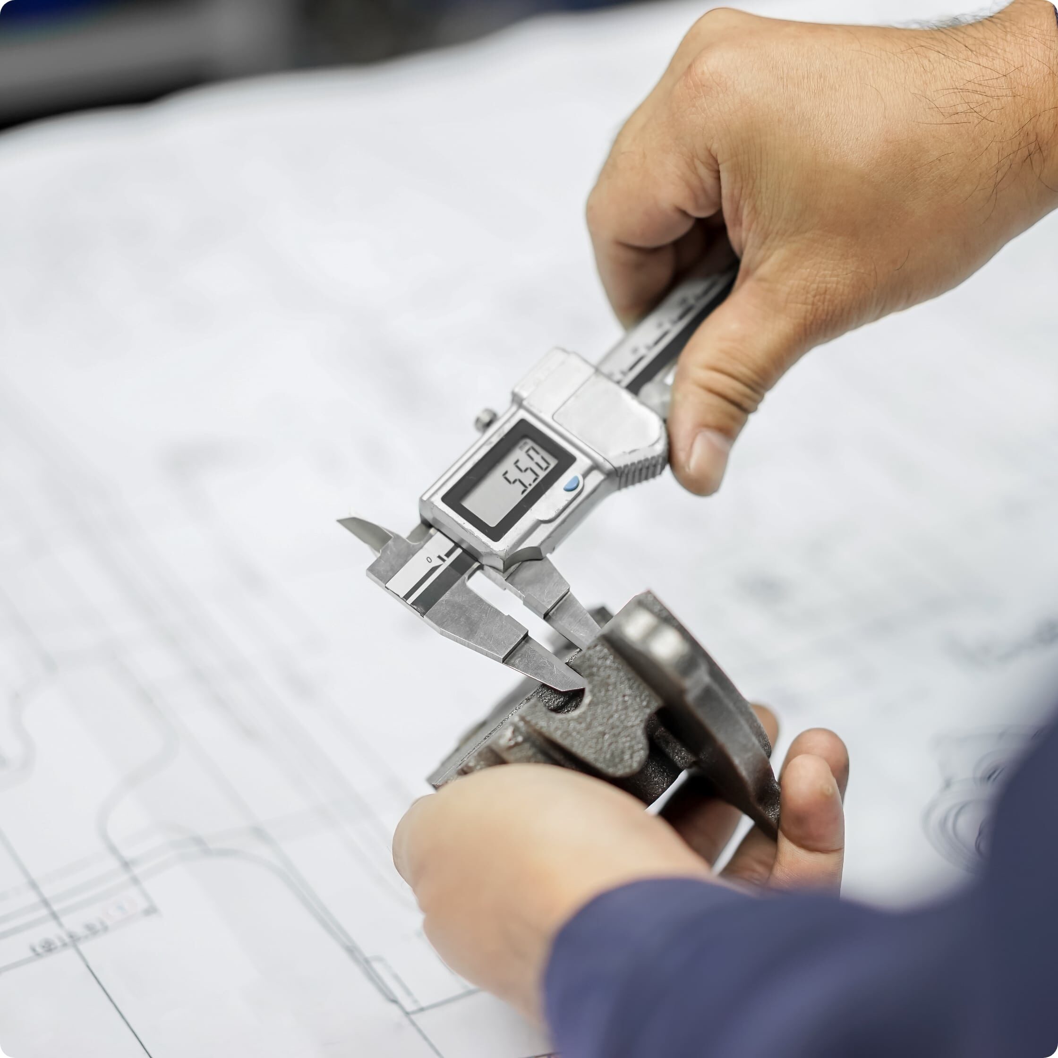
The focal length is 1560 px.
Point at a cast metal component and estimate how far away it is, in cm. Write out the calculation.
Position in the image: (636, 719)
Edges: (474, 728), (763, 728)
Size in pixels = 763 − 474 = 289 px
Physical size ≈ 7.6 cm
Depth = focal length × physical size ÷ size in pixels = 1560 × 7.6 ÷ 289 = 41.0 cm
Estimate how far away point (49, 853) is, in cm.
48.2
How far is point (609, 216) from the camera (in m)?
0.528
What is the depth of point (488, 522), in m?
0.462
